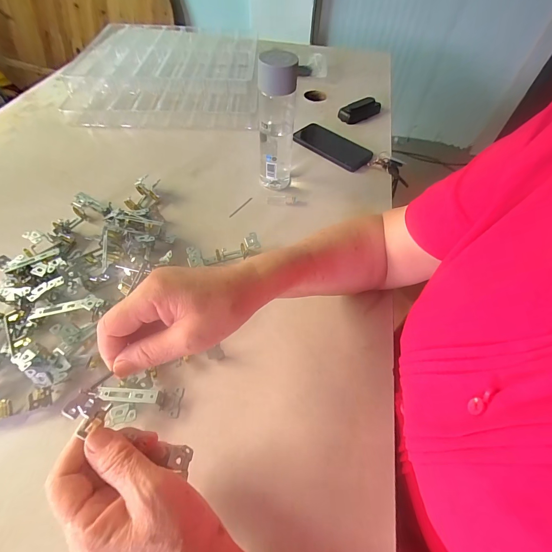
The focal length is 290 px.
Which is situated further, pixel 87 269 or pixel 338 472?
pixel 87 269

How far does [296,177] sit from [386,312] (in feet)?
1.038

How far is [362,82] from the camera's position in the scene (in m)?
0.893

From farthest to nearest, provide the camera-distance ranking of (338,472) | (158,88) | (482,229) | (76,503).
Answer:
(158,88)
(338,472)
(482,229)
(76,503)

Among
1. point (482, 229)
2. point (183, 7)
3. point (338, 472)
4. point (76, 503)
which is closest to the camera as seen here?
point (76, 503)

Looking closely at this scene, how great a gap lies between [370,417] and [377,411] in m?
0.011

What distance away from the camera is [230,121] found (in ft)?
2.195

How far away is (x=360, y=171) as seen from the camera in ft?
1.943

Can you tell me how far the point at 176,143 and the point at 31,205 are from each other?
0.976 ft

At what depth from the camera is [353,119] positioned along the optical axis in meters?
0.708

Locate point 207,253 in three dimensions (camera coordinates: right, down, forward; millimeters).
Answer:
(-114, -37, 488)

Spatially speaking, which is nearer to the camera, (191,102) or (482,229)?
(482,229)

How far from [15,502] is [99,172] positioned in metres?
0.518

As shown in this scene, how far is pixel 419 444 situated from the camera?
0.720 feet

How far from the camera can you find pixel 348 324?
0.386 m

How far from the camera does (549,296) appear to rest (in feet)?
0.616

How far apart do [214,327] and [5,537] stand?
0.937 ft

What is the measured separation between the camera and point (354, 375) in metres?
0.356

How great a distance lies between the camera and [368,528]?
0.897 feet

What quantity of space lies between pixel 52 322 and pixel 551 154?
21.12 inches

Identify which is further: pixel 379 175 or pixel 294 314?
pixel 379 175

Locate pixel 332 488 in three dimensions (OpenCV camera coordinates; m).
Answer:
(0.056, 0.210, 0.292)

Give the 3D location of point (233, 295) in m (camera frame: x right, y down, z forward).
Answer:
(-0.034, 0.016, 0.236)
